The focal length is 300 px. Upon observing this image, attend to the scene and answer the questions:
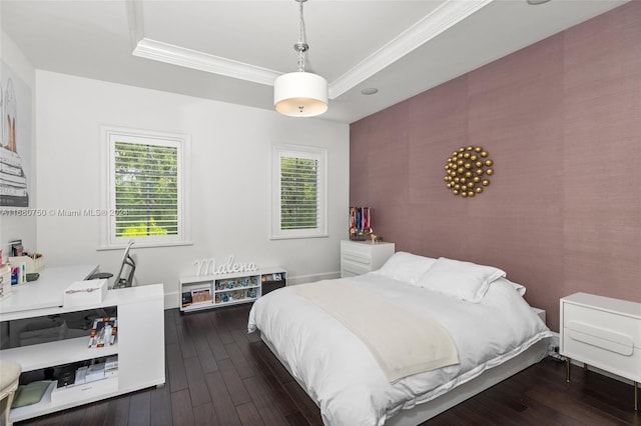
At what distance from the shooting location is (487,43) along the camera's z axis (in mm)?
2795

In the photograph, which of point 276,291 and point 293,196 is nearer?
point 276,291

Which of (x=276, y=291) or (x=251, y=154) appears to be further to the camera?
(x=251, y=154)

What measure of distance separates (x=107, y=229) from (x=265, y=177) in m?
2.09

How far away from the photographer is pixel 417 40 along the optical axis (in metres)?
2.81

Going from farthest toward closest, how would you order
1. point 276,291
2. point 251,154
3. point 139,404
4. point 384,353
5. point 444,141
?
point 251,154 → point 444,141 → point 276,291 → point 139,404 → point 384,353

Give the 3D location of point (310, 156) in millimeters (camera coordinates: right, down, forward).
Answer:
(-157, -933, 4996)

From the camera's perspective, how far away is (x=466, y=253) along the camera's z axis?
345cm

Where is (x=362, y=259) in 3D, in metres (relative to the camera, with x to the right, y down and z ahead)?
(0.60, 0.67, 4.39)

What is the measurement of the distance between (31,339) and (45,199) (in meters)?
1.58

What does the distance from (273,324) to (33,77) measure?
11.7ft

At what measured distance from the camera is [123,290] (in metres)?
2.37

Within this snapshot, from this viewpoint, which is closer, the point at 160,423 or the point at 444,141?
the point at 160,423

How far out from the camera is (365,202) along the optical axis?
5.02 m

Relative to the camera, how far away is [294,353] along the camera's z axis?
2.11 metres

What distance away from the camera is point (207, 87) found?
12.2ft

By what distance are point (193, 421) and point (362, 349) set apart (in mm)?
1179

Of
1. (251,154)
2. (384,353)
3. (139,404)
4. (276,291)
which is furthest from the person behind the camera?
(251,154)

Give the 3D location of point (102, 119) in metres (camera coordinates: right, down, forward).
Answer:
(-2.55, -1.10, 3.55)

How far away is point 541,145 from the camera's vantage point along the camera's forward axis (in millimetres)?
2791

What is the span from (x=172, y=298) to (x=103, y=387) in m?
1.88

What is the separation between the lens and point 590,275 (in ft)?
8.16

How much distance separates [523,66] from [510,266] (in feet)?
6.38
